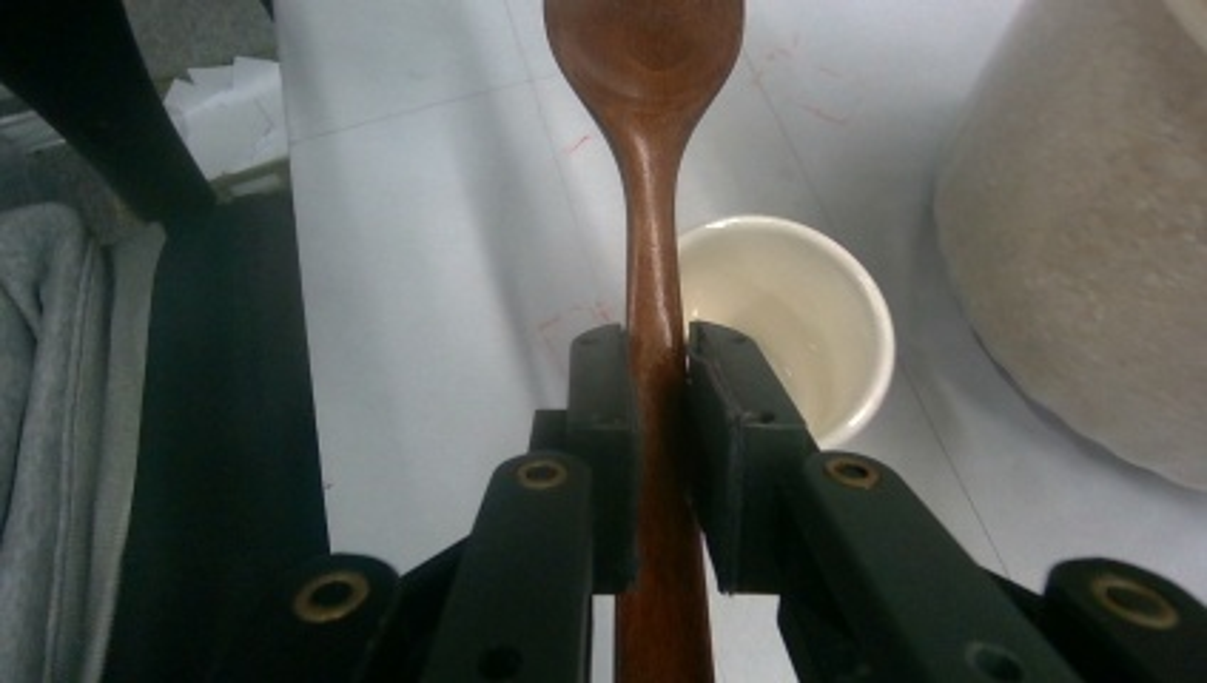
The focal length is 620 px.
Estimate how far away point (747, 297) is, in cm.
18.6
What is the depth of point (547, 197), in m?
0.246
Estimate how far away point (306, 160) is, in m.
0.257
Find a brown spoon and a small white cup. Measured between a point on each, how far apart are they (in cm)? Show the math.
Brown spoon: pixel (641, 49), depth: about 10.8 cm
Small white cup: pixel (778, 283), depth: about 17.4 cm
Gap in the image plane: about 5.5 cm
Depth gap = 17.4 - 10.8 = 6.6 cm
Distance = sqrt(gap in the image plane^2 + depth gap^2) = sqrt(5.5^2 + 6.6^2) = 8.6 cm
